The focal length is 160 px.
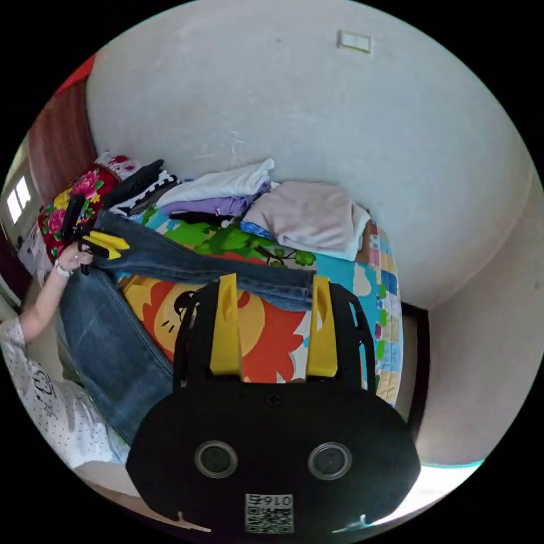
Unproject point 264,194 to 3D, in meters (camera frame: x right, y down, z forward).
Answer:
(-0.037, -0.314, 0.565)

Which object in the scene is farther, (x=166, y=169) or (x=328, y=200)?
(x=166, y=169)

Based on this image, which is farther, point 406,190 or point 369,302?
point 406,190

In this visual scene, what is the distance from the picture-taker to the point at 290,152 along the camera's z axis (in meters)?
0.540

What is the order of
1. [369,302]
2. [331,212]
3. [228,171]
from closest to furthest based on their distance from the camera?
1. [369,302]
2. [331,212]
3. [228,171]

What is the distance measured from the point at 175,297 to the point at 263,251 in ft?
0.915

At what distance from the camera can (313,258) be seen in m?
0.461

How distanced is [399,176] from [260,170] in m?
0.547

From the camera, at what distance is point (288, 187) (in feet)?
1.864

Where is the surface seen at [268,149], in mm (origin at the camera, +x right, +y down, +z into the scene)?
(-24, -539, 554)

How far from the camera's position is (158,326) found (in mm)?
314

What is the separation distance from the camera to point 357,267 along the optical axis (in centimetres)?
43.4

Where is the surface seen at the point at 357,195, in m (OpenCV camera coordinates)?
(0.363, -0.349, 0.582)

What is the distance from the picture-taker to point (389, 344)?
0.326 metres

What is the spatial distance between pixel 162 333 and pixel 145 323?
0.209 feet

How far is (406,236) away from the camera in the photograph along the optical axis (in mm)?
620

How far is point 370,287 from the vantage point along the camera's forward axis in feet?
1.286

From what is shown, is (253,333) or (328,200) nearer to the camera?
(253,333)

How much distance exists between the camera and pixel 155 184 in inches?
24.21

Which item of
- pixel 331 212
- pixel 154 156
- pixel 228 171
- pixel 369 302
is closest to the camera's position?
pixel 369 302

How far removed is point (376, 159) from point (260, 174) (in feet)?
1.473

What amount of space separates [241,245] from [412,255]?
0.888 m

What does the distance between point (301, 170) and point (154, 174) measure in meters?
0.752
